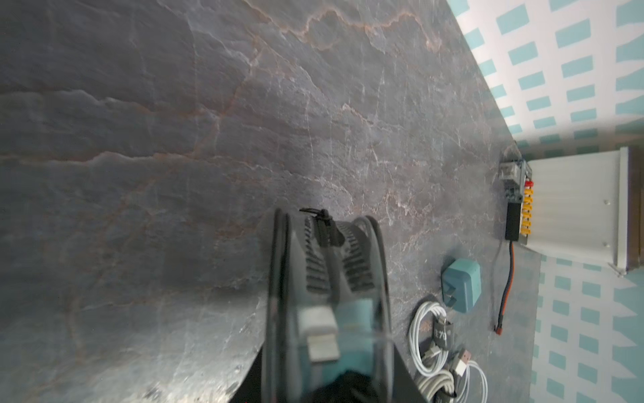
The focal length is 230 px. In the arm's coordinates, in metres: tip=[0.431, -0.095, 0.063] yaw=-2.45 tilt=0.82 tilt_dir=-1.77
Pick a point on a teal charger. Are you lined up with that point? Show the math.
Teal charger: pixel (355, 334)
Spot straight below the gripper: (272, 288)
Error right in the image ≈ -0.022 m (measured parallel to the ground, though from here the point appears right of the landing spot)
Error up in the image ≈ 0.019 m (measured parallel to the ground, though from here the point appears below the landing spot)
Image right, in the arm's axes = (cos(yaw), sin(yaw)) = (cos(-2.45), sin(-2.45)) = (-0.770, -0.638)
Image up, in the arm's axes = (-sin(yaw), cos(yaw)) = (0.638, -0.770)
Move = error right × image right + error up × image up = -0.022 × (-0.770, -0.638) + 0.019 × (0.638, -0.770) = (0.029, -0.001) m
New position = tip + move = (0.431, -0.095) + (0.029, -0.001) = (0.460, -0.096) m
Length of the move = √(0.029² + (-0.001)²) = 0.029 m
Lined up (within 0.02 m)? 0.029 ≥ 0.02, so no
